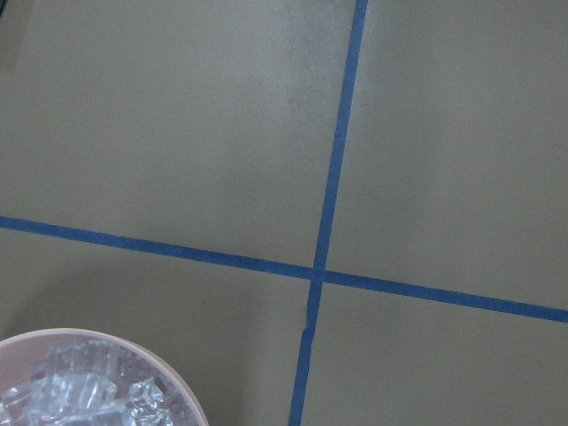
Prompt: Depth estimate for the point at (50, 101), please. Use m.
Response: 0.412 meters.

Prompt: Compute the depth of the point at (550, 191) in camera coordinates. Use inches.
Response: 15.7 inches.

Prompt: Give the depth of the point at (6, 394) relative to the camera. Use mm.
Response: 335 millimeters.

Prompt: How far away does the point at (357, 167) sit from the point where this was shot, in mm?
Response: 402 millimeters.

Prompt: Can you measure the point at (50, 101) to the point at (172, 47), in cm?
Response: 11.9 centimeters.

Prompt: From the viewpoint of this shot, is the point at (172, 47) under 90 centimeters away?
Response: Yep.

